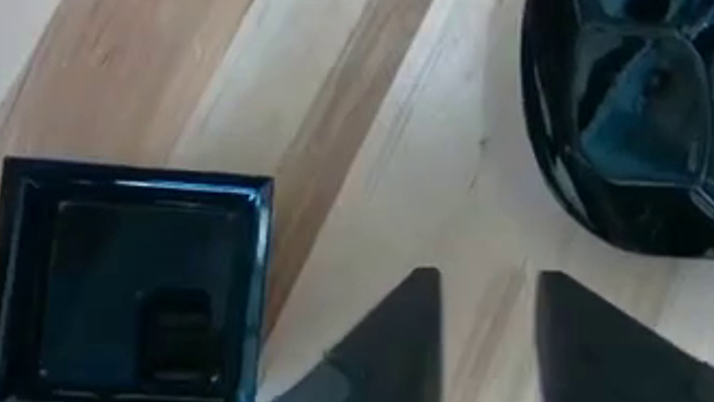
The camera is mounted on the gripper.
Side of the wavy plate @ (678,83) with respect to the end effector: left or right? Right
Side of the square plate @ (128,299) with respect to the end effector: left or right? Left
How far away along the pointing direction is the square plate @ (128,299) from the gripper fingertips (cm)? Roughly 5.7 cm
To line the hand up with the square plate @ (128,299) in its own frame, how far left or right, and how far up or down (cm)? Left: 8.7 cm / down: 3.1 cm
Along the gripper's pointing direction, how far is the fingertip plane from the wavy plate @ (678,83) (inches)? Roughly 3.6 in
